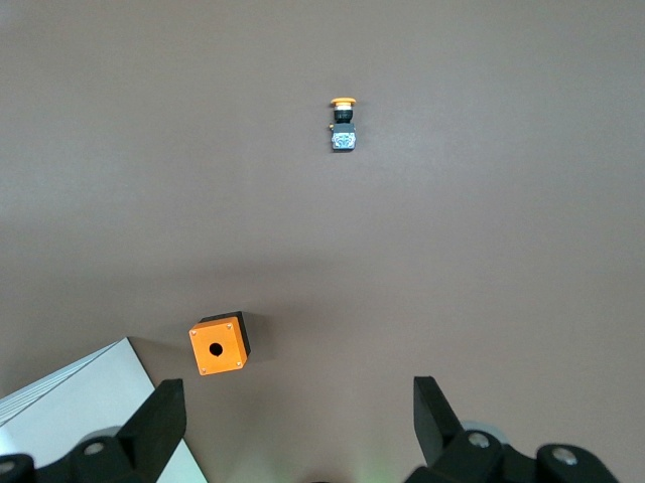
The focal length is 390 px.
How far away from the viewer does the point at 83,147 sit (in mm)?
642

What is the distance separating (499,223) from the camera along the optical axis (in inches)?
24.97

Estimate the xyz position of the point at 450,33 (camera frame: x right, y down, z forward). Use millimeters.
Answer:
(195, -325, 599)

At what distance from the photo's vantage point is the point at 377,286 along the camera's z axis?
25.79 inches

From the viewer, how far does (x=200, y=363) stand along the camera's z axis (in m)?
0.62

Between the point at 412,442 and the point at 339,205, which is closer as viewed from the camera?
the point at 339,205

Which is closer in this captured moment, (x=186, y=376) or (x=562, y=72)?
(x=562, y=72)

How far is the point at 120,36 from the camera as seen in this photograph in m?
0.62

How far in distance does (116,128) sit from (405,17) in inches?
19.50

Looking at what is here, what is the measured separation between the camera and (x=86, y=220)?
65.7cm

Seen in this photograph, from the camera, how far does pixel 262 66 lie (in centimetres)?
61.5

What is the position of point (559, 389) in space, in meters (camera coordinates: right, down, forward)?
(0.406, 0.254, 0.667)

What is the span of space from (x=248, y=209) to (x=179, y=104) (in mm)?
202

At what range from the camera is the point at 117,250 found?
66.2cm

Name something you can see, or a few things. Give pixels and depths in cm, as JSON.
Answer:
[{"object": "bench", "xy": [504, 252], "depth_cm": 64.0}, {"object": "button", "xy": [343, 125], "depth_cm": 60.2}, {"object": "orange box", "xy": [220, 343], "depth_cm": 61.0}]

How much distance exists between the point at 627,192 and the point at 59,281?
959mm

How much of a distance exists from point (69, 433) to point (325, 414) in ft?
1.27

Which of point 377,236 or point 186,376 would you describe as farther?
point 186,376
